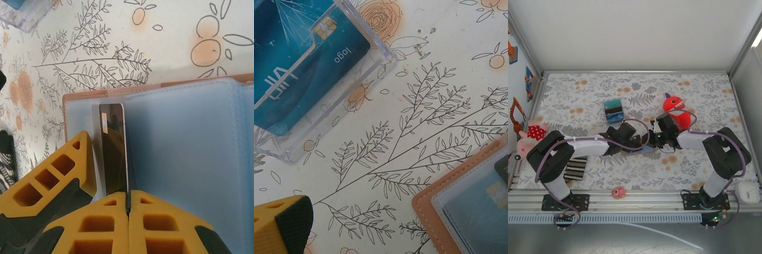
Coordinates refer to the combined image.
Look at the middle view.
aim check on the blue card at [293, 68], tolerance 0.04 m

no

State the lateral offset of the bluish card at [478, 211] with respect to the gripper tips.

right 0.032 m

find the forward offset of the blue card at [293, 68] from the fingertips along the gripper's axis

approx. 0.052 m

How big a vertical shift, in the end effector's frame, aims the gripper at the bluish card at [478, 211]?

down 0.008 m

